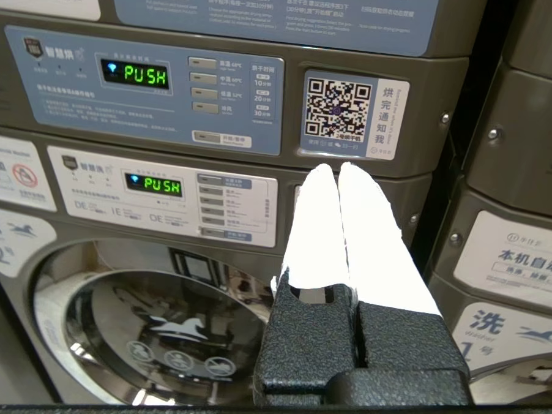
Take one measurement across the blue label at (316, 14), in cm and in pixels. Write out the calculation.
Real size ~ 28.2 cm
Edge pixels: (118, 14), (435, 14)
Size in the image = 435 - 118 = 317 px
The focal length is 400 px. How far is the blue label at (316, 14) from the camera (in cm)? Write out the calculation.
Depth = focal length * real size / size in the image = 400 * 28.2 / 317 = 35.6 cm
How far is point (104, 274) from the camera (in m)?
0.606
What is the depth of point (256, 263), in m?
0.532
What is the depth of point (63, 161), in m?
0.477
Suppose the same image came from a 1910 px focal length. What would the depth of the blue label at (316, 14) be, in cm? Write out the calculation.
Depth = focal length * real size / size in the image = 1910 * 28.2 / 317 = 169.9 cm
